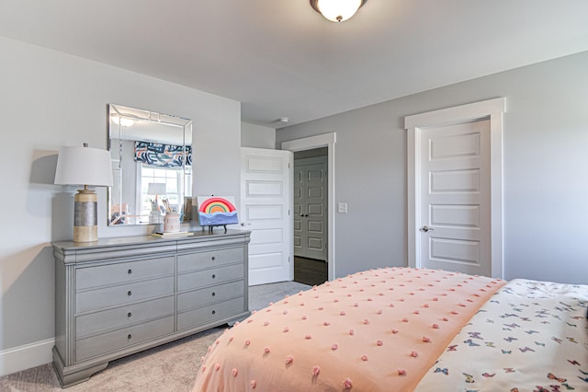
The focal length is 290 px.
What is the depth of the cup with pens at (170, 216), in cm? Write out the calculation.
Edges: (166, 199), (166, 232)
Physical span ≈ 30.3 cm
Span in the image = 232 - 199 = 33 px
Distance from the camera = focal length * physical span / span in the image = 290 * 30.3 / 33 = 266.3 cm
